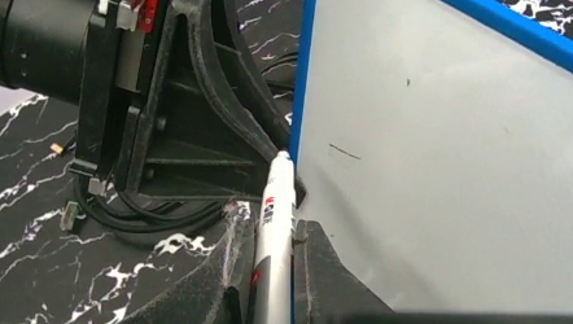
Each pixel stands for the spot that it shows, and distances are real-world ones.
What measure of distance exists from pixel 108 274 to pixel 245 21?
29.8 cm

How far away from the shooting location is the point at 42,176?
53.8 centimetres

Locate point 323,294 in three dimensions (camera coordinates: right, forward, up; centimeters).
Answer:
(0.6, 9.1, -2.2)

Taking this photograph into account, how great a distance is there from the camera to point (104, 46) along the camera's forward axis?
0.196 meters

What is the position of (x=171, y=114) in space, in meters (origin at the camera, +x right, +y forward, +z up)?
(-0.046, 0.230, 0.019)

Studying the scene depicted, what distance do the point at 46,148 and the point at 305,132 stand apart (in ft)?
1.277

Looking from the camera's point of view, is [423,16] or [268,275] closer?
[268,275]

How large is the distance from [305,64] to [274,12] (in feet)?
1.285

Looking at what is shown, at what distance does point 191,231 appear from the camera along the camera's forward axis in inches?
18.92

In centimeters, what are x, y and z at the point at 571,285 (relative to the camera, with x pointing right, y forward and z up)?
(9.2, 17.6, -4.0)

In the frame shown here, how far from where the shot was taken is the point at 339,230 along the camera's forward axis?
264mm

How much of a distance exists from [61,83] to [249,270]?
0.146 metres

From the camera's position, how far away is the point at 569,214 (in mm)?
167

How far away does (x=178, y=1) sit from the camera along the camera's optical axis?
194 mm

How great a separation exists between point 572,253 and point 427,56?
3.05 inches

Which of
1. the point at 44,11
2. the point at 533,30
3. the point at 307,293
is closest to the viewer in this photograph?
the point at 307,293

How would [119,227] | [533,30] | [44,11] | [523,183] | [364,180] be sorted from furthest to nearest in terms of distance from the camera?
[119,227]
[364,180]
[44,11]
[523,183]
[533,30]

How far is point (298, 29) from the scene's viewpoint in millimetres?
587

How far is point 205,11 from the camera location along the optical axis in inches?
7.92

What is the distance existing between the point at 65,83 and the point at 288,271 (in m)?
0.144

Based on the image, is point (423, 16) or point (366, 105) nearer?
point (423, 16)

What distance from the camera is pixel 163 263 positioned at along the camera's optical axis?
0.468 m
